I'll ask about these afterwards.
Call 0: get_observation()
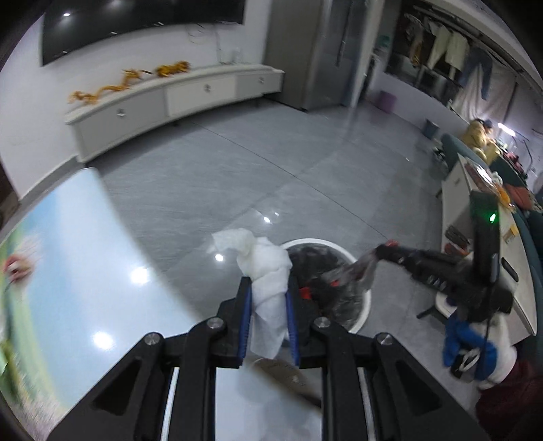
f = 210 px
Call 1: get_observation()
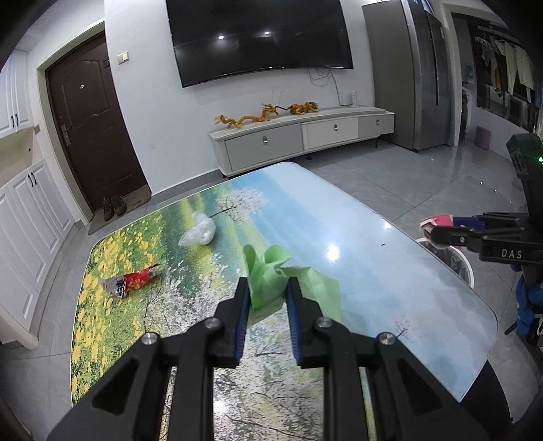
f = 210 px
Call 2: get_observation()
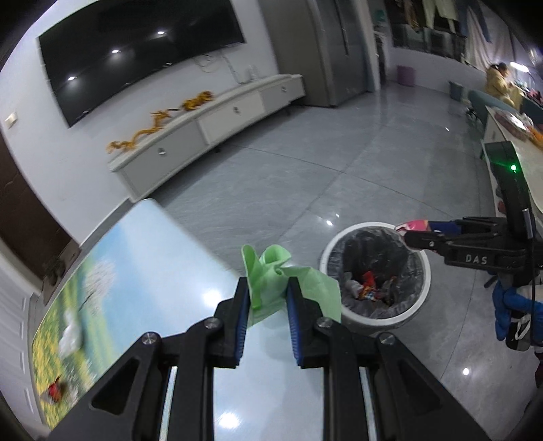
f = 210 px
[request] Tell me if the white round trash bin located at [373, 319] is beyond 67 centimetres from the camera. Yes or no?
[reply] No.
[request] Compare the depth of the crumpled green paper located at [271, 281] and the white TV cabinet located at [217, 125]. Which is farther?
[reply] The white TV cabinet.
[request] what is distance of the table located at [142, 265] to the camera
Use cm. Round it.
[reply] 27 centimetres.
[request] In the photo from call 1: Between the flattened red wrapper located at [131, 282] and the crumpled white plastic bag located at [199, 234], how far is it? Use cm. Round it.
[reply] 14 centimetres.
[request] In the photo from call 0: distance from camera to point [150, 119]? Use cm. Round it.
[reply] 101 centimetres.
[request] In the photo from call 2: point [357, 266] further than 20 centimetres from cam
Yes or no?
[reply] Yes.
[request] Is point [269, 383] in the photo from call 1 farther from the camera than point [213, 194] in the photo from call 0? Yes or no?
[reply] No.
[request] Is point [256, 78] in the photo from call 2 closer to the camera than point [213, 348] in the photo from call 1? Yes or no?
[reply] No.
